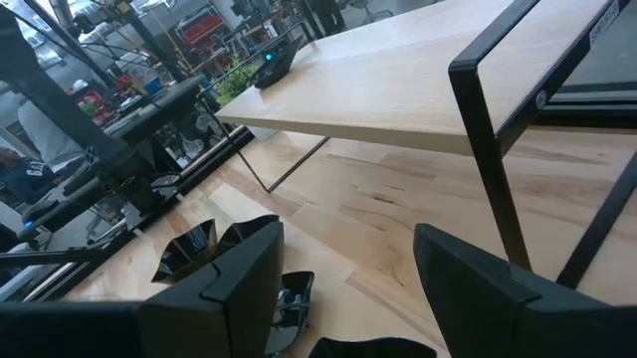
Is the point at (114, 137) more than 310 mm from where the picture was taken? yes
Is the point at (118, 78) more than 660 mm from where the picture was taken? yes
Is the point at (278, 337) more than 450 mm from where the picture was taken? no
